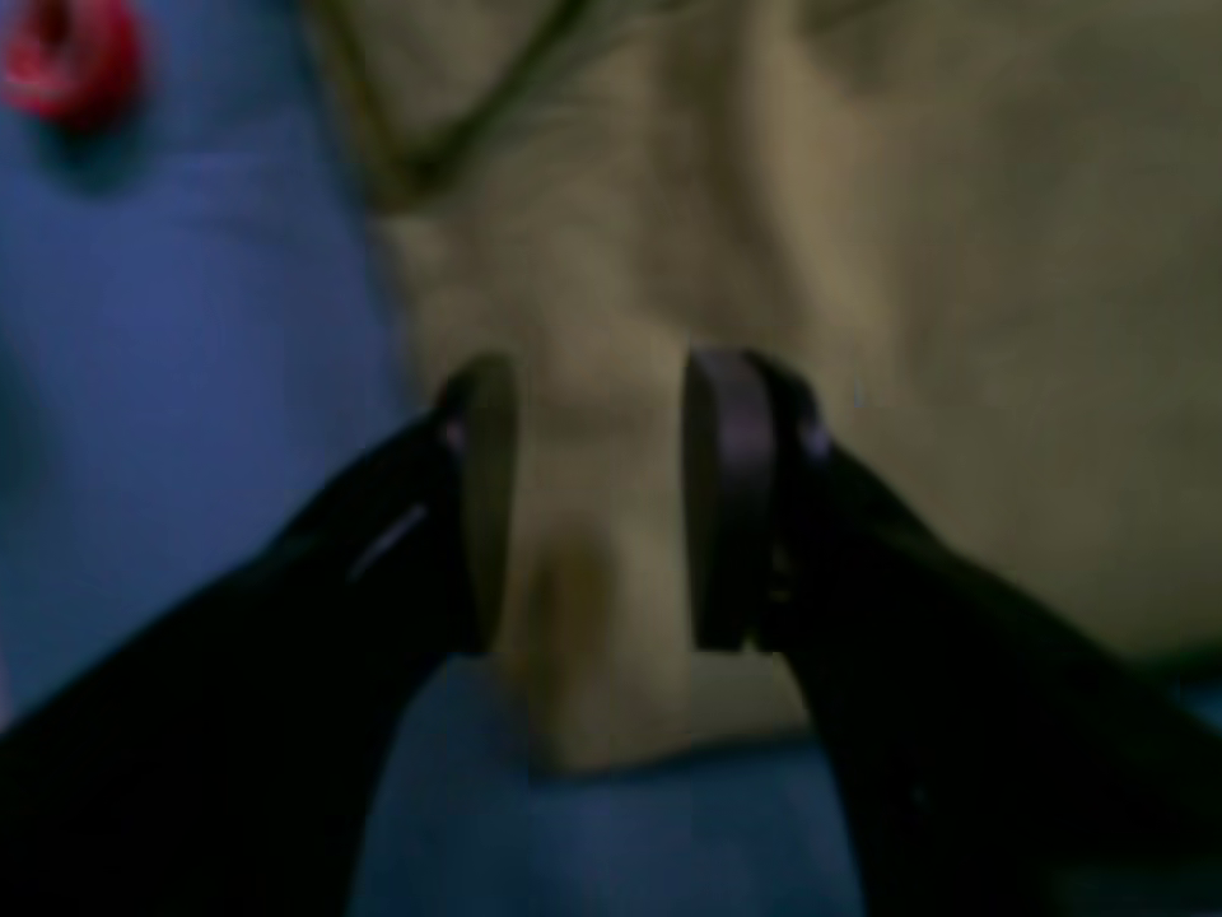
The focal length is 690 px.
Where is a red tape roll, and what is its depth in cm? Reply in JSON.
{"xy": [69, 55], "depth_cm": 20.7}
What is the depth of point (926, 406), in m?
0.145
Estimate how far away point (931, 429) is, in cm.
14.5
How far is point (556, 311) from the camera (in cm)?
16.9
